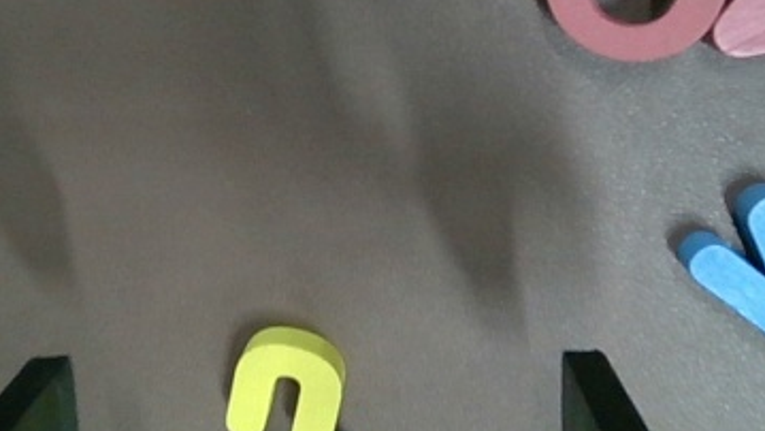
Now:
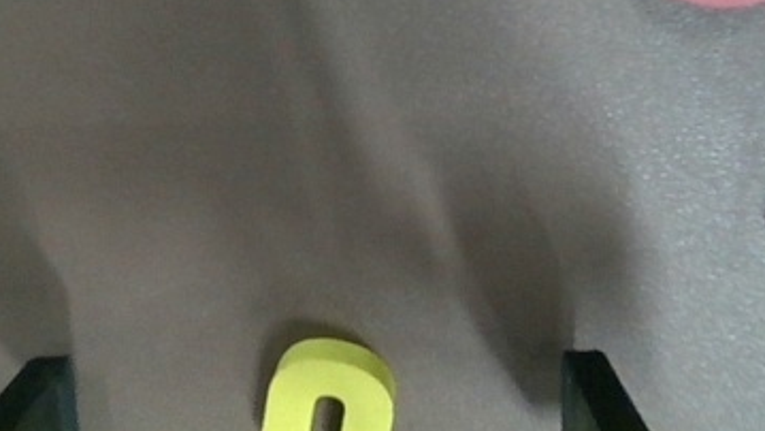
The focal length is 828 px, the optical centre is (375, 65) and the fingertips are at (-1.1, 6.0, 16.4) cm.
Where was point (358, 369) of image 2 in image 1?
[314, 354]
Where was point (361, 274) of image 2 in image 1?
[320, 272]
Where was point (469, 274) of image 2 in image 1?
[414, 277]
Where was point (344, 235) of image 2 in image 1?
[310, 236]
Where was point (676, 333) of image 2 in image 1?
[588, 334]
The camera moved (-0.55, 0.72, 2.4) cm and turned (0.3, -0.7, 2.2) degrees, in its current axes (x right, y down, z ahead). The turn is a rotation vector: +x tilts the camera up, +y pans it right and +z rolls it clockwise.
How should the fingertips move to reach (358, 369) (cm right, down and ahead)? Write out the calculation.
Same point in image 1: (314, 354)
Lens distortion: small
Corrected for the turn = (314, 354) rotated by (-0.3, 0.7, -2.2) degrees = (335, 361)
Shift in x = 335 - 358 = -23 px
Pixels from centre = 335 - 375 = -40 px
Depth = (focal length × move right - pixels from centre × move ahead) / shift = (828 × (-0.55) - (-40) × 2.4) / (-23) = (-455.4 - (-96)) / (-23) = -359.4 / (-23) = 15.6 cm
Right of the camera = (x - centre x) × depth / focal length = (358 - 375) × 15.6 / 828 = -0.3 cm
Down from the camera = (y - centre y) × depth / focal length = (369 - 65) × 15.6 / 828 = 5.7 cm
Offset = (right, down, depth) - fingertips = (-0.3, 5.7, 15.6) - (-1.1, 6.0, 16.4) = (0.8, -0.3, -0.8) cm
Would the fingertips close on that exact spot? yes
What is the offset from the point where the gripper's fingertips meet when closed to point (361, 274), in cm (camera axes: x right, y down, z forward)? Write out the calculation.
Same point in image 1: (320, 272)
Lens distortion: small
Corrected for the turn = (320, 272) rotated by (-0.3, 0.7, -2.2) degrees = (338, 278)
Shift in x = 338 - 361 = -23 px
Pixels from centre = 338 - 375 = -37 px
Depth = (focal length × move right - pixels from centre × move ahead) / shift = (828 × (-0.55) - (-37) × 2.4) / (-23) = (-455.4 - (-88.8)) / (-23) = -366.6 / (-23) = 15.9 cm
Right of the camera = (x - centre x) × depth / focal length = (361 - 375) × 15.9 / 828 = -0.3 cm
Down from the camera = (y - centre y) × depth / focal length = (274 - 65) × 15.9 / 828 = 4.0 cm
Offset = (right, down, depth) - fingertips = (-0.3, 4.0, 15.9) - (-1.1, 6.0, 16.4) = (0.8, -2.0, -0.5) cm
Would the fingertips close on that exact spot? no
